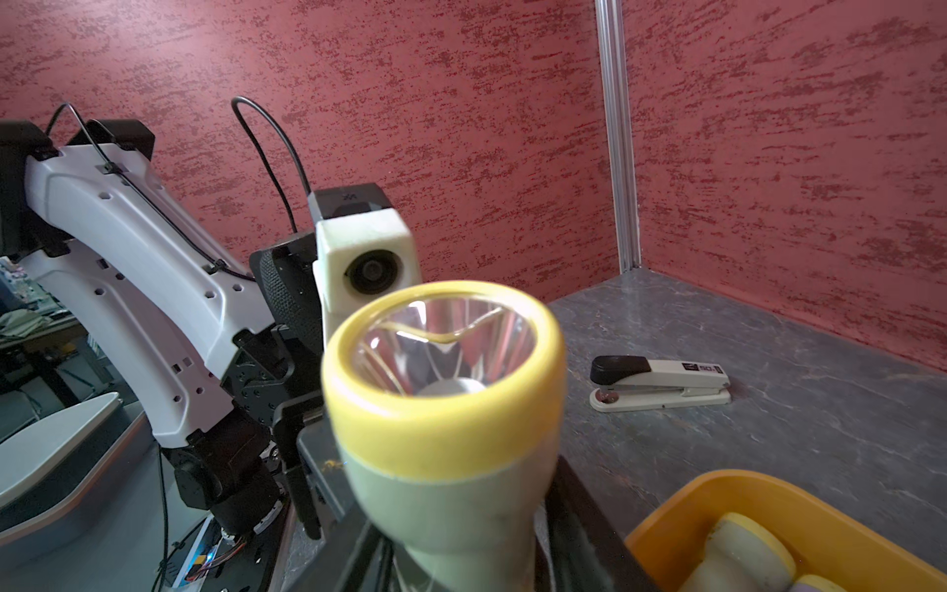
Can you estimate how wide the stapler actually is?
[1] 8.9 centimetres
[2] 14.7 centimetres
[3] 24.0 centimetres
[4] 5.5 centimetres
Answer: [4]
So how far is the shallow orange-yellow plastic tray seen at <836, 549> from the stapler seen at <642, 383>?
[1] 4.6 centimetres
[2] 19.2 centimetres
[3] 2.3 centimetres
[4] 9.4 centimetres
Answer: [2]
What is the depth value of the stapler?
[1] 26.9 centimetres
[2] 39.7 centimetres
Answer: [2]
what is distance of the shallow orange-yellow plastic tray to the camera
[1] 21.5 centimetres
[2] 41.4 centimetres
Answer: [1]
